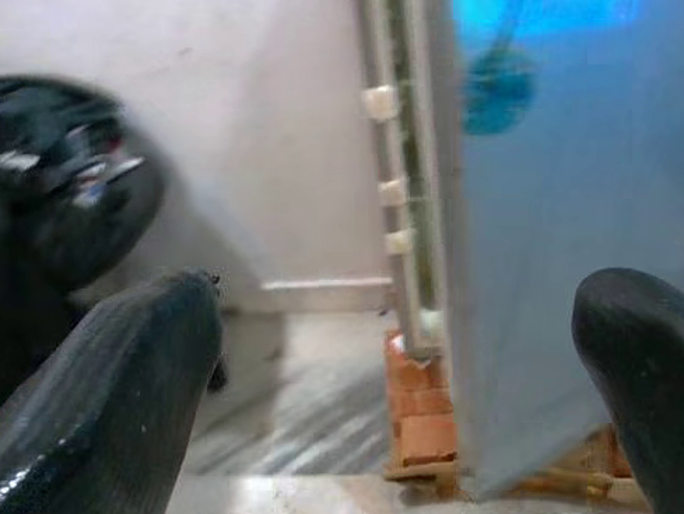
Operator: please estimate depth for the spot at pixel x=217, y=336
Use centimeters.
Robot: About 10.3 cm
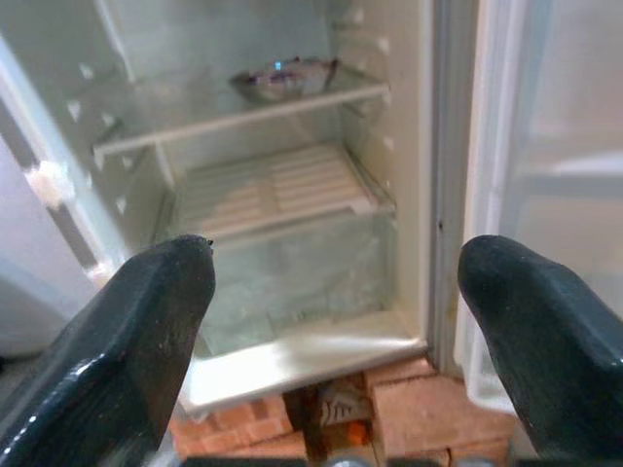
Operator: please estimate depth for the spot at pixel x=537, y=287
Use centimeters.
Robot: About 7.2 cm
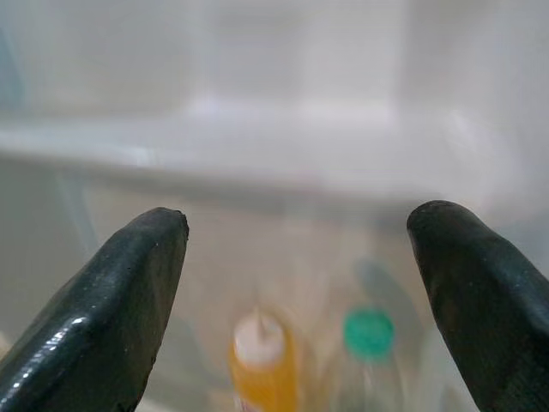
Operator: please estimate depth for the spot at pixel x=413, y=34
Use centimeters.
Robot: About 13.9 cm
